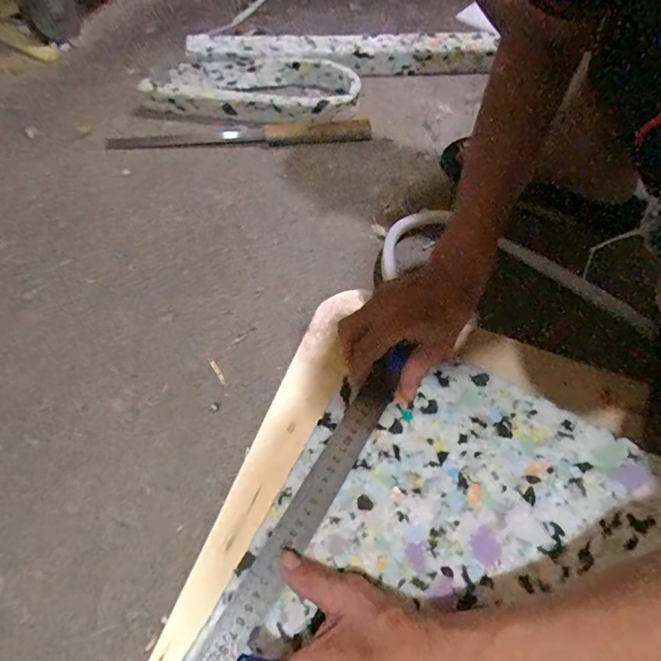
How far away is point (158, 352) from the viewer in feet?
1.66

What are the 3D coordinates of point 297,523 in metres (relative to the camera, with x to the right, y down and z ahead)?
(-0.027, 0.156, 0.373)

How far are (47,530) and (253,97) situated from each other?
630 mm

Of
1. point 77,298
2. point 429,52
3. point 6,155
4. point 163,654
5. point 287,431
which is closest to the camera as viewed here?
point 163,654

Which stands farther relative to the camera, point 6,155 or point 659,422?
point 6,155

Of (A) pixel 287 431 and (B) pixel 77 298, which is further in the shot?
(B) pixel 77 298

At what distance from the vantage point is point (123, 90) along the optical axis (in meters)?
0.79

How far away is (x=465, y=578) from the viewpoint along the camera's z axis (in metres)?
0.36

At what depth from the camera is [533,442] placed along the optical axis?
420 mm

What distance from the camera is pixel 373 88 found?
794 mm

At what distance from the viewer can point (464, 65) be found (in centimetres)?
82.1

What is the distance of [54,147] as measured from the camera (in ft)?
2.16

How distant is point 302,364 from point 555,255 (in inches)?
12.95

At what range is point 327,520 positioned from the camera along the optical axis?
37.7cm

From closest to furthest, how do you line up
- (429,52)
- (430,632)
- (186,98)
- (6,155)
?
(430,632), (6,155), (186,98), (429,52)

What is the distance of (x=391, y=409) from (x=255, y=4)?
90.1cm

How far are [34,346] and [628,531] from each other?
60.2cm

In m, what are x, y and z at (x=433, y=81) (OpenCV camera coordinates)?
(0.182, -0.439, 0.813)

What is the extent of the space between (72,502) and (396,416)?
12.23 inches

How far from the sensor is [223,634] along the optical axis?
33.2 centimetres

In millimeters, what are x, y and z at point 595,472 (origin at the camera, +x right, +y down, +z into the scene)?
(235, 126, 410)

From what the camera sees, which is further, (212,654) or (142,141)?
(142,141)

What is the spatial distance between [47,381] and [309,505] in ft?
1.02
